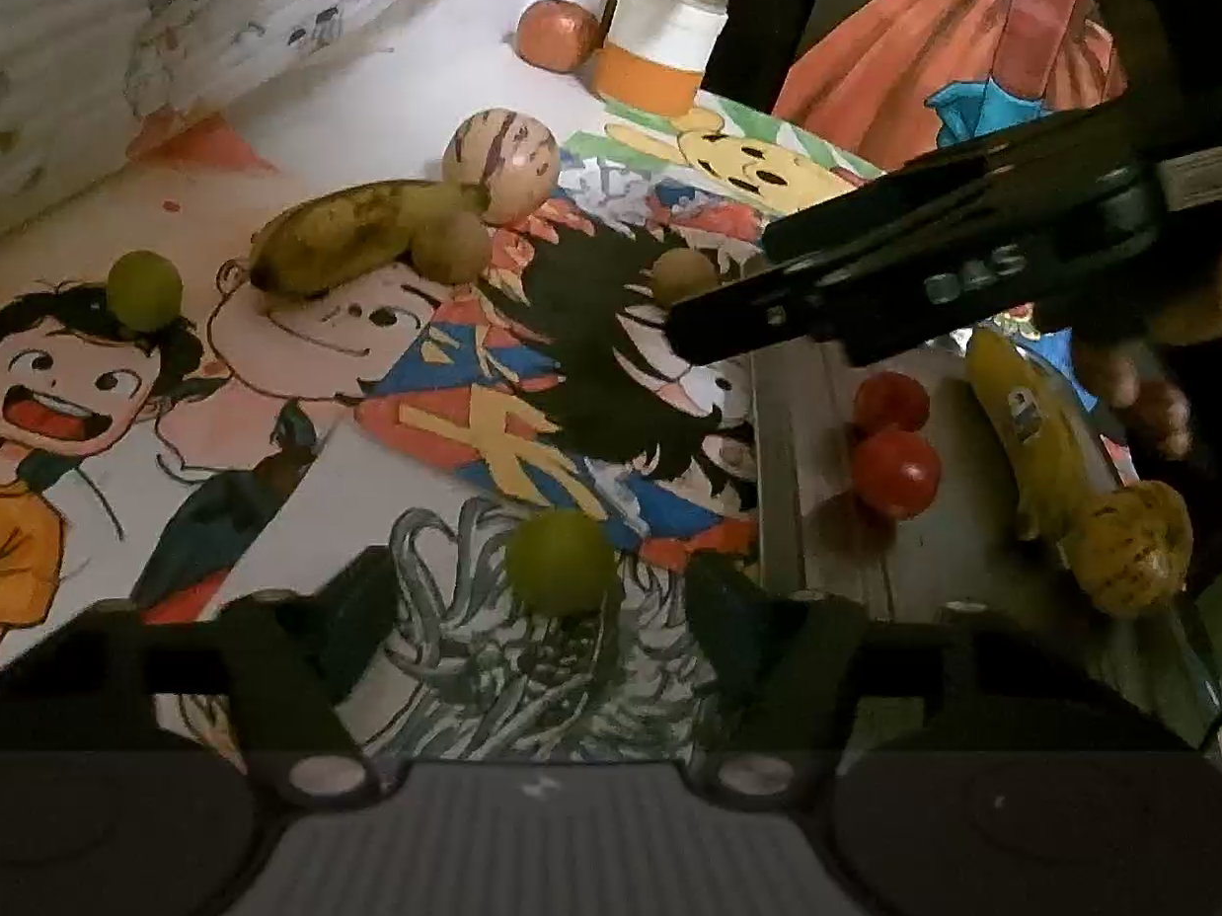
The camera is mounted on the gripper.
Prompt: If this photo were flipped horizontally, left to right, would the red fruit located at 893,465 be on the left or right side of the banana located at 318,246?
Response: left

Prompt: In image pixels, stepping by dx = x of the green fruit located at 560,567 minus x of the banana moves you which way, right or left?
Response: right

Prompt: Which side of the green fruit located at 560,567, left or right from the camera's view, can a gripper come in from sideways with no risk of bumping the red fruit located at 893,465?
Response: left

